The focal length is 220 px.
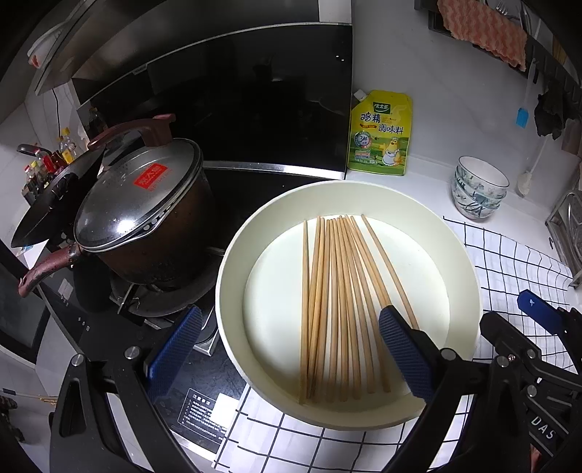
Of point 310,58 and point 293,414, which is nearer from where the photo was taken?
point 293,414

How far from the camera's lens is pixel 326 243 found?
296 mm

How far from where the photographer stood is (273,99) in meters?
0.335

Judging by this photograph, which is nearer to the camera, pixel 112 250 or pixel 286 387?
pixel 112 250

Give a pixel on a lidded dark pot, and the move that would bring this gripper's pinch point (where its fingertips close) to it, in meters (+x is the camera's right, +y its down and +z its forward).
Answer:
[146, 226], offset (-0.131, -0.051, 0.041)

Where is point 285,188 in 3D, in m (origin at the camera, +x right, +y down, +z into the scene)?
(-0.009, -0.106, 0.415)

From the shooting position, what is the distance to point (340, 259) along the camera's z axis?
27.8 cm

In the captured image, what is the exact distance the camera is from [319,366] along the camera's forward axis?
8.08 inches

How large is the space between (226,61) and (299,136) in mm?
204

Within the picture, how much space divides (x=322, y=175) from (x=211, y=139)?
0.851 feet

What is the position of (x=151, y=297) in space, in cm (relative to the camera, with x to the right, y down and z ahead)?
(-19.1, 7.3, 25.8)

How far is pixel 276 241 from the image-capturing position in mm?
305

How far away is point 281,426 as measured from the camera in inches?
7.13

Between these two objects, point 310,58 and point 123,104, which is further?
point 123,104

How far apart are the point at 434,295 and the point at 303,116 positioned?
0.353 meters

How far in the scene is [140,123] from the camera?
0.180 metres

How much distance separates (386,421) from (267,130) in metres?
0.465

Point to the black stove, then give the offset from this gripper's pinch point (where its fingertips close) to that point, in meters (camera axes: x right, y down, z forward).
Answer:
(204, 400), offset (-0.100, 0.147, 0.067)

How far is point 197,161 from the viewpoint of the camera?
21.5 cm

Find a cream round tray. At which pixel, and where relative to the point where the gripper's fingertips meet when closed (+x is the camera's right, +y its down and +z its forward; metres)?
(469, 277), offset (0.211, 0.004, 0.068)
